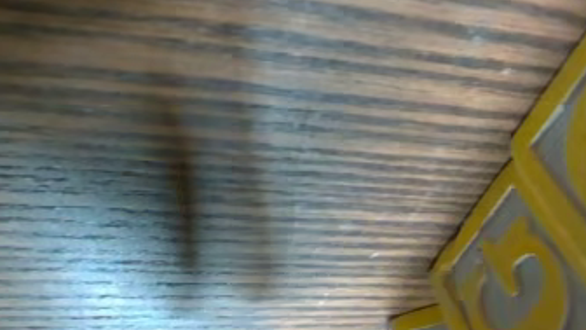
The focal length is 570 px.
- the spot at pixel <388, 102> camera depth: 0.07 metres
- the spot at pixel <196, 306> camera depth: 0.10 metres
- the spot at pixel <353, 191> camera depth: 0.09 metres
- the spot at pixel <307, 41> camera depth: 0.07 metres
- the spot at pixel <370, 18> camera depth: 0.07 metres
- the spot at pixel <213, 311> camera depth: 0.10 metres
